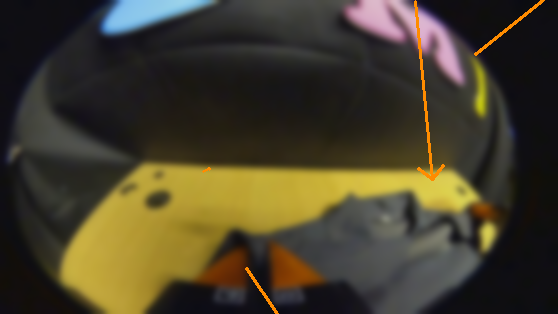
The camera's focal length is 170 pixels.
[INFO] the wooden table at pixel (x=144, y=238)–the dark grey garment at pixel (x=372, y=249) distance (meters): 0.32
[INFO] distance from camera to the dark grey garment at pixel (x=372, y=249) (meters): 0.17
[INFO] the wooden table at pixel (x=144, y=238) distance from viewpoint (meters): 0.15
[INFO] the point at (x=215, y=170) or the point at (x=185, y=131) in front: point at (x=185, y=131)
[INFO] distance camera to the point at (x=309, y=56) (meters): 0.19
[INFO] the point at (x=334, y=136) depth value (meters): 0.29
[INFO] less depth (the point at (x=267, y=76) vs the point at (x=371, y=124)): point at (x=267, y=76)
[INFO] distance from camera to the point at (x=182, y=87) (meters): 0.20
